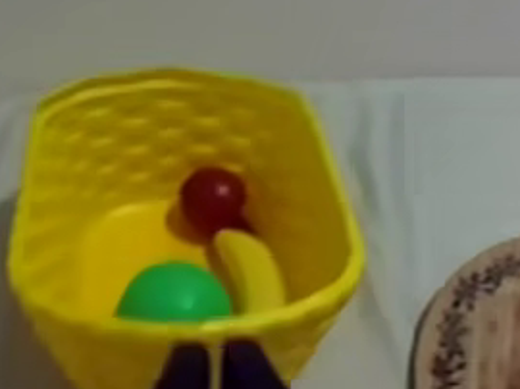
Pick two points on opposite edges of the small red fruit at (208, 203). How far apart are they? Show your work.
True span ≈ 4.7 cm
Edge pixels: (180, 207), (245, 200)
Span in pixels = √((245 - 180)² + (207 - 200)²) = 65 px
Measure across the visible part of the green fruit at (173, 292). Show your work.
True span ≈ 6.0 cm
Edge pixels: (126, 292), (226, 292)
Span in pixels = 226 - 126 = 100 px
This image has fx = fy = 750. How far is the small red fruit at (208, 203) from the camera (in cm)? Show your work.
Depth = focal length × true span / span in pixels = 750 × 4.7 / 65 = 54.2 cm
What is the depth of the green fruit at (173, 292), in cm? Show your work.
Depth = focal length × true span / span in pixels = 750 × 6.0 / 100 = 45.0 cm
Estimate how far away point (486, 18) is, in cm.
68.7
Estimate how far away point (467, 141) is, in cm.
63.6
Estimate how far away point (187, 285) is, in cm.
43.5
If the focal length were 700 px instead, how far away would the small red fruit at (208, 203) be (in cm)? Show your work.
Depth = focal length × true span / span in pixels = 700 × 4.7 / 65 = 50.6 cm
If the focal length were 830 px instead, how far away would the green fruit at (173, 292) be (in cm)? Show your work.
Depth = focal length × true span / span in pixels = 830 × 6.0 / 100 = 49.8 cm
